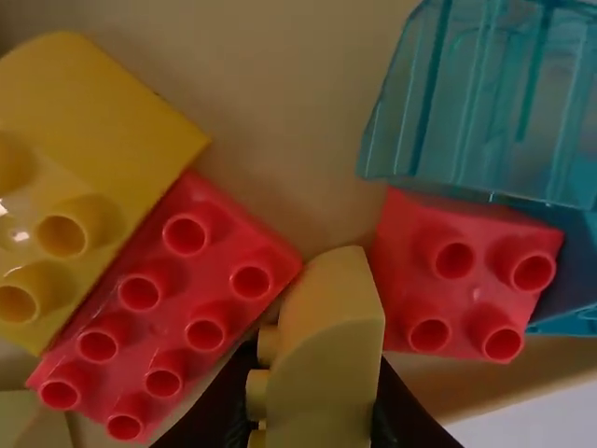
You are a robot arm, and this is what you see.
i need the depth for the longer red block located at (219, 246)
about 7.7 cm
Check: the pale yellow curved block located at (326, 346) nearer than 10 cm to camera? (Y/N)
Y
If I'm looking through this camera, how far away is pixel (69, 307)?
about 7.1 cm
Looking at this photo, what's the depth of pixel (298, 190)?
about 8.5 cm
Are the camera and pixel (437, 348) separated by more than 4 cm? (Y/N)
Y
